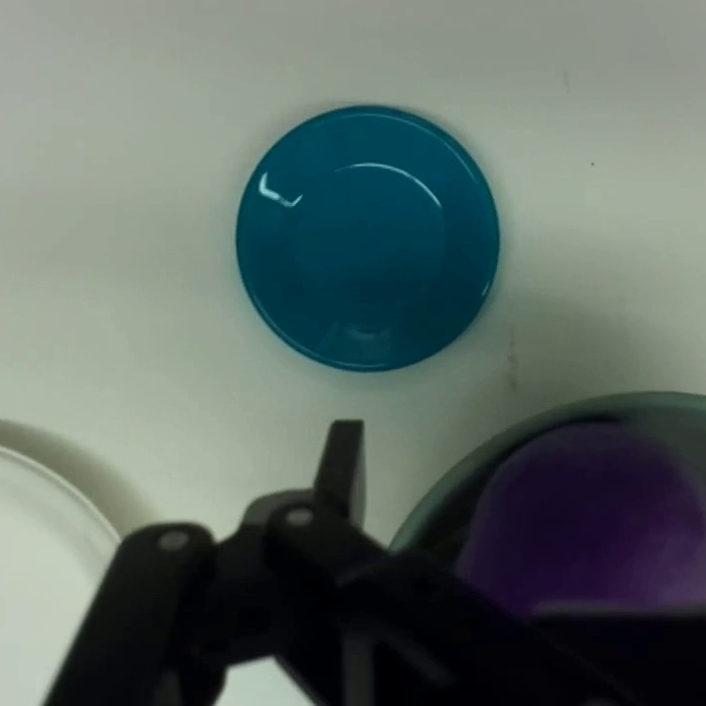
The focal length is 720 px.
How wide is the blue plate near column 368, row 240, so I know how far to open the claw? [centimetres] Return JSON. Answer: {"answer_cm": 10.1}
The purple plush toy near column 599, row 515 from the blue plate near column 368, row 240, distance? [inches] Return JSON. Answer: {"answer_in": 5.9}
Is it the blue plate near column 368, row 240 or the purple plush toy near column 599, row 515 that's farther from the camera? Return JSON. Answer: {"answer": "blue plate"}
